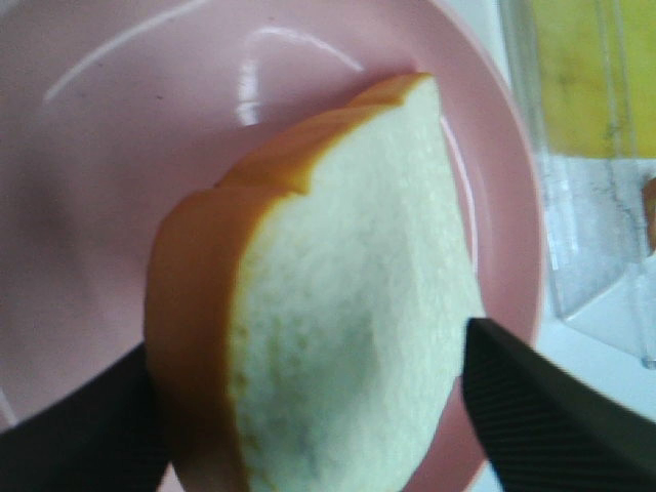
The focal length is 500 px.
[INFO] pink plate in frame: yes
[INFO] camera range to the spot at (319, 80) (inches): 6.7
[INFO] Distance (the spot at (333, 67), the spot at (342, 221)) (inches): 3.6
